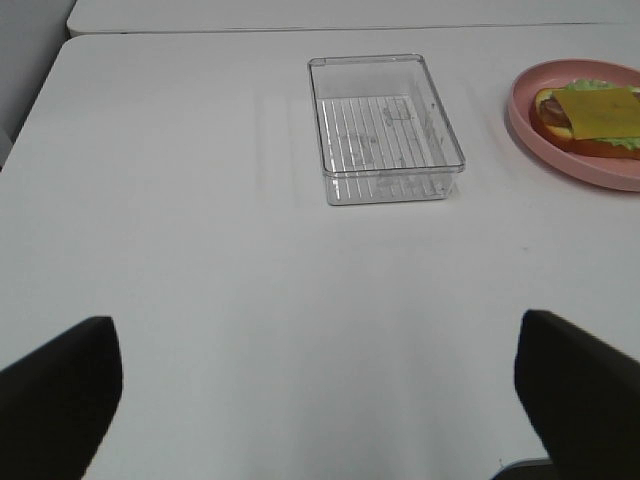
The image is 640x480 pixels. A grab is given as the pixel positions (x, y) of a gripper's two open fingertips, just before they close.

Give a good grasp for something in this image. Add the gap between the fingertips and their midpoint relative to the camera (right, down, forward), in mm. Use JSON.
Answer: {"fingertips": [[411, 128], [454, 118]], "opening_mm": 51, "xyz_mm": [125, -102, 534]}

